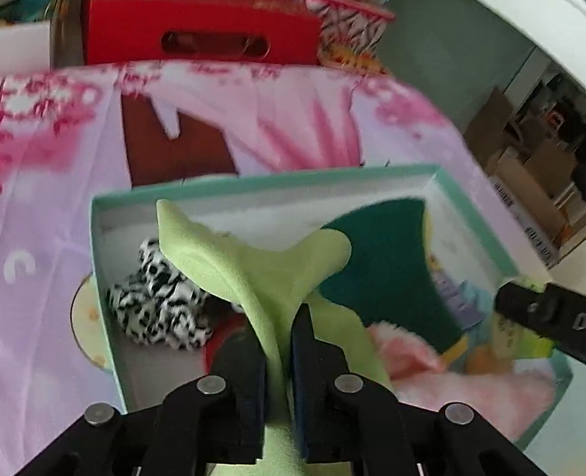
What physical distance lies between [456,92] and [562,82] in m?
0.705

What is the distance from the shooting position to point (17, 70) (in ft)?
0.820

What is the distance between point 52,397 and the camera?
13.1cm

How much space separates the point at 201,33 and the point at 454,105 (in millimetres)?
1285

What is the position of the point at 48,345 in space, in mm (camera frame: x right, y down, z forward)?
(-121, 55, 144)

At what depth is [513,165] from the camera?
0.638m

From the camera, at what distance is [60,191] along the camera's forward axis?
0.644 feet

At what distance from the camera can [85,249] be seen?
0.184 metres

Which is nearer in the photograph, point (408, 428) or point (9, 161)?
point (408, 428)

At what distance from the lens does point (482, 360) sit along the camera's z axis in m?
0.187

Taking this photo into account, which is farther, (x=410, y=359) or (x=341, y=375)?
(x=410, y=359)

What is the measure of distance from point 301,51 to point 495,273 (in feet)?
1.311

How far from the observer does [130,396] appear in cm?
14.2

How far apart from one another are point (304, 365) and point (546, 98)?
6.688 ft

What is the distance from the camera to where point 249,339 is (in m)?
0.102

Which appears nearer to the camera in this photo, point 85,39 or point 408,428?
point 408,428

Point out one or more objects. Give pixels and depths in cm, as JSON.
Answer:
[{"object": "light green cloth", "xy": [252, 271], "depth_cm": 12.3}]

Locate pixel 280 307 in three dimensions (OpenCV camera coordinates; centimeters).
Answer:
(-0.4, 2.2, 11.3)
